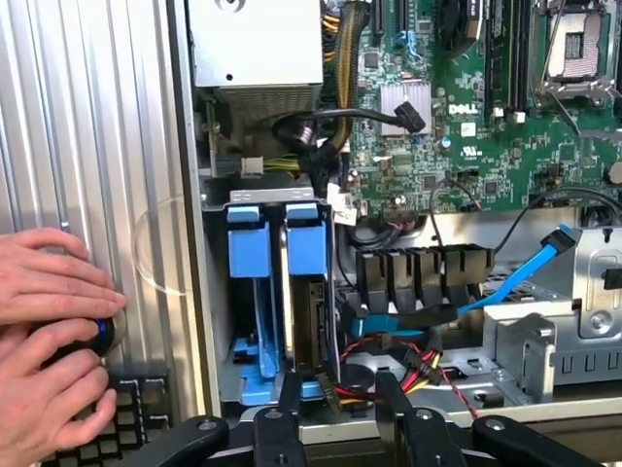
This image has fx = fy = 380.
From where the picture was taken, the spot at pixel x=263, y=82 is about 0.19 m away.
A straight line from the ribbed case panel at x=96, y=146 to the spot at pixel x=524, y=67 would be 0.39 m long.
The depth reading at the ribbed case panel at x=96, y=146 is 0.35 m.
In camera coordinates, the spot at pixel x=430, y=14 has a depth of 0.33 m.
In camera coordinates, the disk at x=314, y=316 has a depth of 0.22 m.
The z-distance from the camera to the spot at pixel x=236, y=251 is 0.21 m.
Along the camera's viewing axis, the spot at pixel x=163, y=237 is 0.37 m out.
